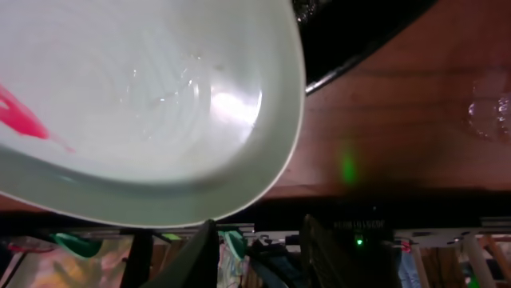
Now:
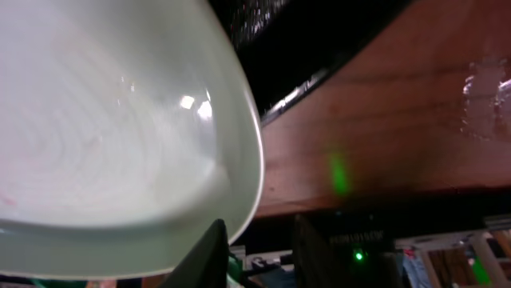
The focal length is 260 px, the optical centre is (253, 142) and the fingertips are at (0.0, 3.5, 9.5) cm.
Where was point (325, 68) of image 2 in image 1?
[357, 55]
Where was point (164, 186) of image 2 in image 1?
[201, 150]
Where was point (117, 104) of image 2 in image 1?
[183, 70]
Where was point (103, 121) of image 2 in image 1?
[168, 84]
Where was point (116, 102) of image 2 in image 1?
[182, 69]
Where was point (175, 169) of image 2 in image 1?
[215, 135]
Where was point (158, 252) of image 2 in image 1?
[181, 211]
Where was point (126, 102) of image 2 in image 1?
[191, 69]
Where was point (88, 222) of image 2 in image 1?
[129, 178]
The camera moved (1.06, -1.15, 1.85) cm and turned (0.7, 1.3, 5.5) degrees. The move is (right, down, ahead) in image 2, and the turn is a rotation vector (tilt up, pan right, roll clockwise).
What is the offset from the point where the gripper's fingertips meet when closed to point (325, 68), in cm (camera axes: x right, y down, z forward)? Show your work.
Same point in image 1: (357, 55)
Lens distortion: small
With the camera's turn undone = (357, 55) rotated by (-0.7, -1.3, -5.5) degrees = (341, 50)
Parallax in y = 50 - 68 = -18 px
Pixels from centre = 50 - 142 = -92 px
Depth = (focal length * move down - pixels from centre * move ahead) / parallax = (260 * (-1.15) - (-92) * 1.85) / (-18) = (-299 - (-170.2)) / (-18) = -128.8 / (-18) = 7.2 cm
Right of the camera = (x - centre x) * depth / focal length = (325 - 253) * 7.2 / 260 = 2.0 cm
Down from the camera = (y - centre y) * depth / focal length = (68 - 142) * 7.2 / 260 = -2.0 cm
From the fingertips = (right, down, depth) - fingertips = (2.0, -2.0, 7.2) - (0.0, 3.5, 9.5) = (2.0, -5.5, -2.3) cm
If I closed now, would that point be between the fingertips? no
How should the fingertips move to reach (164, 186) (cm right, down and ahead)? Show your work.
Same point in image 1: (201, 150)
Lens distortion: small
With the camera's turn undone = (201, 150) rotated by (-0.7, -1.3, -5.5) degrees = (196, 158)
Parallax in x = 196 - 164 = 32 px
Pixels from centre = 196 - 253 = -57 px
Depth = (focal length * move right - pixels from centre * move ahead) / parallax = (260 * 1.06 - (-57) * 1.85) / 32 = (275.6 - (-105.45)) / 32 = 381.05 / 32 = 11.9 cm
Right of the camera = (x - centre x) * depth / focal length = (164 - 253) * 11.9 / 260 = -4.1 cm
Down from the camera = (y - centre y) * depth / focal length = (186 - 142) * 11.9 / 260 = 2.0 cm
From the fingertips = (right, down, depth) - fingertips = (-4.1, 2.0, 11.9) - (0.0, 3.5, 9.5) = (-4.1, -1.5, 2.4) cm
If I closed now, would that point be between the fingertips? no
